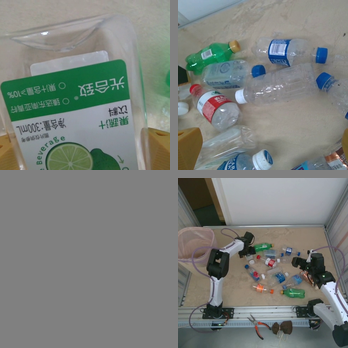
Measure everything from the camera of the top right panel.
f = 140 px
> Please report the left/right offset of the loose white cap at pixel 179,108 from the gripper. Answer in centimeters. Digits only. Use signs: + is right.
-23.5
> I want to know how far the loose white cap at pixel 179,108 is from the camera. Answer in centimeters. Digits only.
35.1
